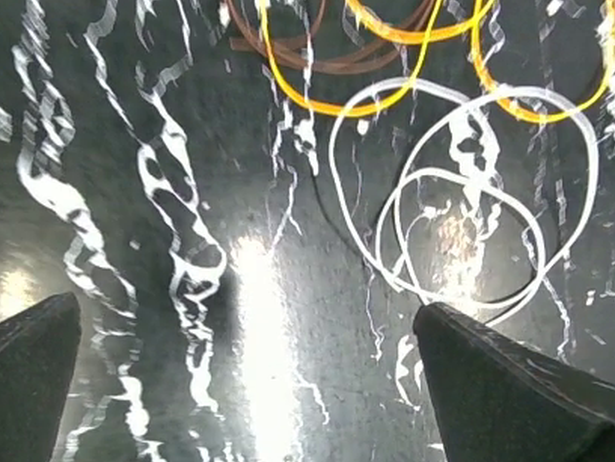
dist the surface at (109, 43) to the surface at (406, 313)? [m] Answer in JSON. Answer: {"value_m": 0.203}
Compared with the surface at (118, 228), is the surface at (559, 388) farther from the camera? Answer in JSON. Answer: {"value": false}
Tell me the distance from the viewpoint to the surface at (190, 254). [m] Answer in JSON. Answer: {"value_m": 0.285}
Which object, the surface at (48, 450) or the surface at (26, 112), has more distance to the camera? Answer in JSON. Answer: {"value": "surface at (26, 112)"}
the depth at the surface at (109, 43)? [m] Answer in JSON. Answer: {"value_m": 0.278}
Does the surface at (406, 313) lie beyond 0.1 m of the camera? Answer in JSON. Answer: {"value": true}
